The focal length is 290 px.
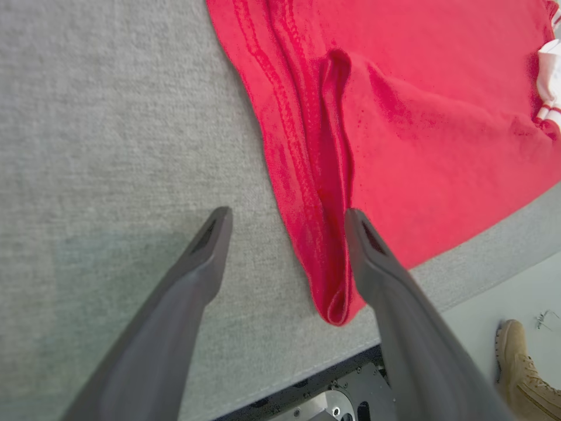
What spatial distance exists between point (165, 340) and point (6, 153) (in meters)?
0.07

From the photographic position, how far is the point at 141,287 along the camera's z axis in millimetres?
99

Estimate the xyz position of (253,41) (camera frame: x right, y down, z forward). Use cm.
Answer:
(-1.1, -7.0, 11.5)

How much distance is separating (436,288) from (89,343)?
196 mm

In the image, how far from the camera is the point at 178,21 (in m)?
0.10

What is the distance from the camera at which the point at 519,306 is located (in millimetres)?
1060

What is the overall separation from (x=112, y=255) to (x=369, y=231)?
0.08 meters

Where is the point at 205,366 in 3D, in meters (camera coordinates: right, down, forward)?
(-0.030, 0.062, 0.114)

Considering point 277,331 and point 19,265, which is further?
point 277,331

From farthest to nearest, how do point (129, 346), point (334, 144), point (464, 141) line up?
point (464, 141) > point (334, 144) > point (129, 346)

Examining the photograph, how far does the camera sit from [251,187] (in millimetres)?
117

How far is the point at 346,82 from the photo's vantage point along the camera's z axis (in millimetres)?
123

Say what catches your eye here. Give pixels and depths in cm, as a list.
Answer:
- garment [432,117]: 16.4 cm

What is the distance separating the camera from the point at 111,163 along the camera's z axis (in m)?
0.09

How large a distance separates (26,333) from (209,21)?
0.405 ft

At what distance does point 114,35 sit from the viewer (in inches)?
3.58

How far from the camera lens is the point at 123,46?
0.09m

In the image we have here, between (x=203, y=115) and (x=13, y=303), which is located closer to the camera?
(x=13, y=303)
